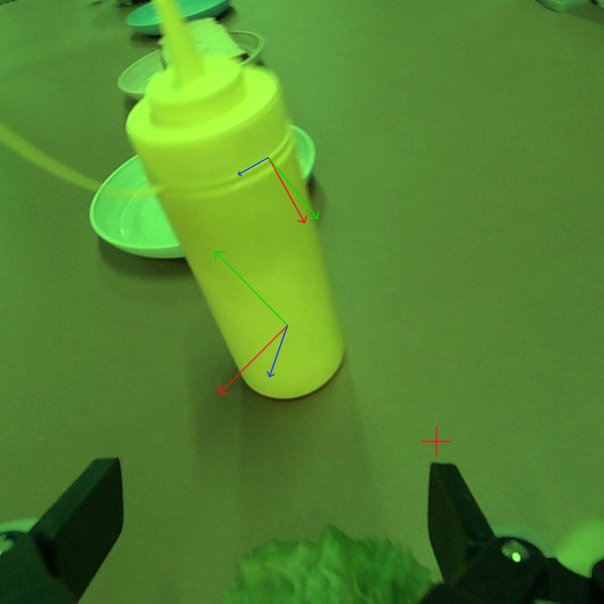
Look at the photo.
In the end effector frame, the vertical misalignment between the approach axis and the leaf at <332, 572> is 2.4 inches down.
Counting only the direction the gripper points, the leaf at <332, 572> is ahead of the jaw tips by 1.4 inches.
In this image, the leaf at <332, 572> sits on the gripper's right.
